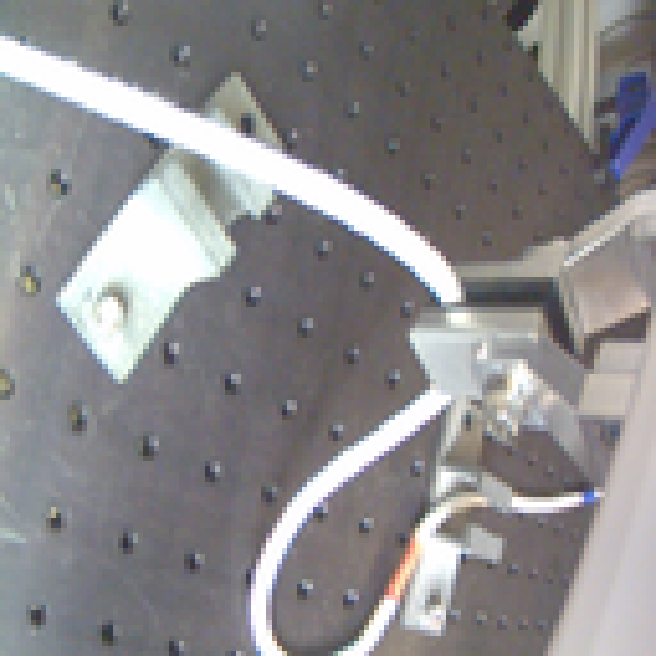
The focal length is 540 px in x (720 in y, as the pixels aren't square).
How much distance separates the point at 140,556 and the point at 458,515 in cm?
16.7

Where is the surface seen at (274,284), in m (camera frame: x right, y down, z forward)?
(-0.019, -0.012, 0.204)

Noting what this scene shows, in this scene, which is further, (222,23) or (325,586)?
(325,586)

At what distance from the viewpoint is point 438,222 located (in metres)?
0.262

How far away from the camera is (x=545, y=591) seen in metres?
0.329

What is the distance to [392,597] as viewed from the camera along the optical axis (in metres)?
0.235

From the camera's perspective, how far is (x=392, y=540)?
24.1 centimetres

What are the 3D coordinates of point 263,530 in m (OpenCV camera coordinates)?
(-0.023, 0.058, 0.199)

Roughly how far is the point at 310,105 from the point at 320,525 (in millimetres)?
130

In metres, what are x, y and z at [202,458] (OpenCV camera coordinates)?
(-0.043, 0.035, 0.185)

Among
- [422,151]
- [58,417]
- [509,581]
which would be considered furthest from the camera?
[509,581]

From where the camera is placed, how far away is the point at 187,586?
180 mm

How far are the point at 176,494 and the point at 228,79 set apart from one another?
114 mm

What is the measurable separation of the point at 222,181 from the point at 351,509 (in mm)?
116

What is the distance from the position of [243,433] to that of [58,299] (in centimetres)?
7.6

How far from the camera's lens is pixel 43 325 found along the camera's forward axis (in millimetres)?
152

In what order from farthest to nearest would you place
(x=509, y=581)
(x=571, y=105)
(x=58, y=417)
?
(x=571, y=105) > (x=509, y=581) > (x=58, y=417)

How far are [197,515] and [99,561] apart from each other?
3.7 centimetres

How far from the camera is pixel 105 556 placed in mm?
162

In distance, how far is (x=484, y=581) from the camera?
28.5cm

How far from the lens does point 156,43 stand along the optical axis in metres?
0.175

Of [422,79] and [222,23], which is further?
[422,79]

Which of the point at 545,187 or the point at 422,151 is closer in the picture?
the point at 422,151
